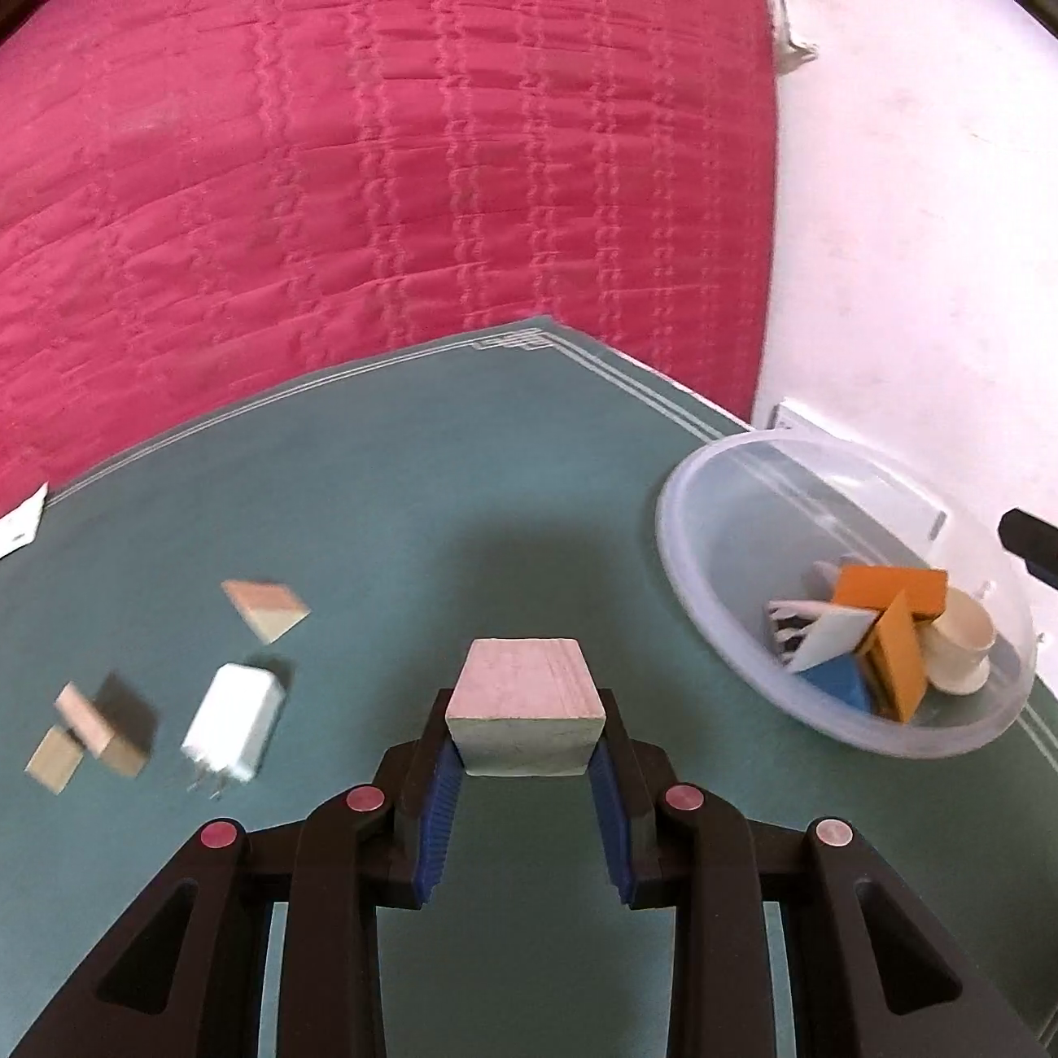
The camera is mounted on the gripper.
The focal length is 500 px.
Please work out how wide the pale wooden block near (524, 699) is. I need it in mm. About 32 mm, judging by the image.
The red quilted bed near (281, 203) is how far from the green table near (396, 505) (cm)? It comes to 39.5 cm.
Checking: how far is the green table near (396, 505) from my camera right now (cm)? 29.9 cm or so.
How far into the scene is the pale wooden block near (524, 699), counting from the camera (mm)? Roughly 101 mm from the viewpoint.
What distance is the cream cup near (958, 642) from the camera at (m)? Approximately 0.169 m.
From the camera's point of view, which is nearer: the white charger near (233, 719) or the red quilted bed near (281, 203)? The white charger.
